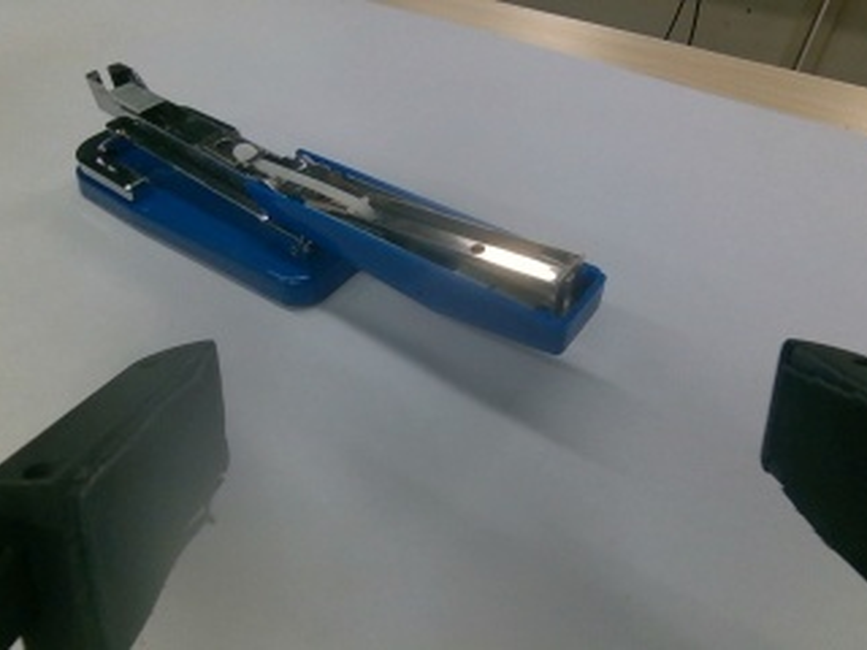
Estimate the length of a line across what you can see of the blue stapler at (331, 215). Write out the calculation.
Physical span: about 4.6 cm
Endpoints: (295, 303), (352, 168)
Span in the image = sqrt((352 - 295)^2 + (303 - 168)^2) = 147 px
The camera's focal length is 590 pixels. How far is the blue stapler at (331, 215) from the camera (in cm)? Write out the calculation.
Depth = focal length * physical span / span in the image = 590 * 4.6 / 147 = 18.5 cm
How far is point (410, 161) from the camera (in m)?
0.25
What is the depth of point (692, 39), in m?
1.23
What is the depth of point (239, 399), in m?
0.17
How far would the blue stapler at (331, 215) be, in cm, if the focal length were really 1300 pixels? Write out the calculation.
Depth = focal length * physical span / span in the image = 1300 * 4.6 / 147 = 40.7 cm
